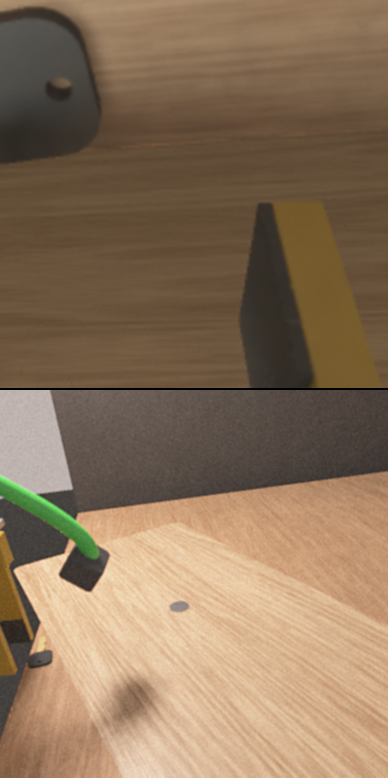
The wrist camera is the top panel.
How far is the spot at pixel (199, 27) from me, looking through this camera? 10.8 centimetres.
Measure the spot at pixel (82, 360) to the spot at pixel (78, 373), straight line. 1.1 centimetres.
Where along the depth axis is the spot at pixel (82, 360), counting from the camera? 52.4 centimetres.
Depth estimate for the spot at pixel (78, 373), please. 51.6 centimetres.
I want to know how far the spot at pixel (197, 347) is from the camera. 52.9 centimetres.
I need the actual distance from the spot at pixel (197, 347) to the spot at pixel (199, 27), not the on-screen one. 43.9 centimetres.
